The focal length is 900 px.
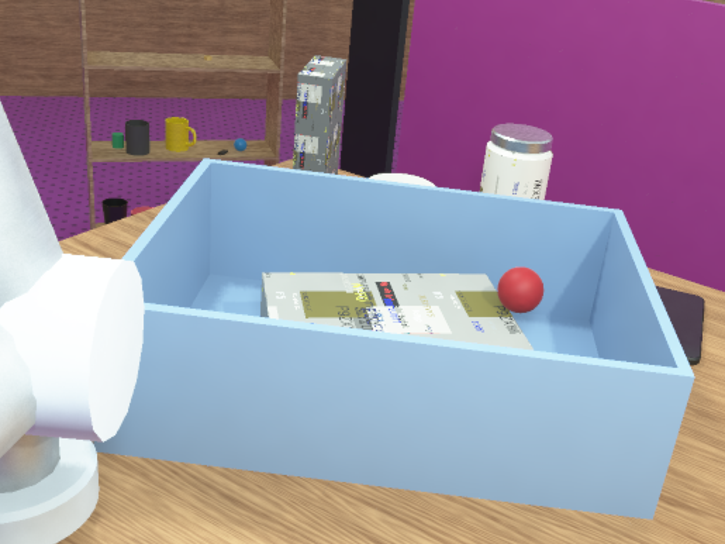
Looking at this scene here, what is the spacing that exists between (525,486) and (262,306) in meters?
0.28

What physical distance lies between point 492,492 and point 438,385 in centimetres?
9.6

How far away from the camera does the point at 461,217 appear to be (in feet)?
2.81

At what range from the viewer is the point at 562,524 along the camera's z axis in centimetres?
61.7

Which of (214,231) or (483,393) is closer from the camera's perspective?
(483,393)

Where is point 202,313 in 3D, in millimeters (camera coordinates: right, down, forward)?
(-105, 27, 597)

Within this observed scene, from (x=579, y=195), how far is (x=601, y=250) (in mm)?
530

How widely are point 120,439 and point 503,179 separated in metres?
0.54

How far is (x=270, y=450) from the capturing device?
63.4 cm

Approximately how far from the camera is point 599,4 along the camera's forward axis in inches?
49.60

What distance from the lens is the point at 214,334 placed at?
59.9 centimetres

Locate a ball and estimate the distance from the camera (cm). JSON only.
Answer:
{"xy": [520, 289], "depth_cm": 74.9}

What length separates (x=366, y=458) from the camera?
2.066 feet

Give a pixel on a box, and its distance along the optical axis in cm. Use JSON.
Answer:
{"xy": [318, 114], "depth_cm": 98.8}

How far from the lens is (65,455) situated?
0.59 metres

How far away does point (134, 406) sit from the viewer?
0.63 metres

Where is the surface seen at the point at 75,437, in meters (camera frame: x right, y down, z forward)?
(-0.124, 0.072, 0.398)
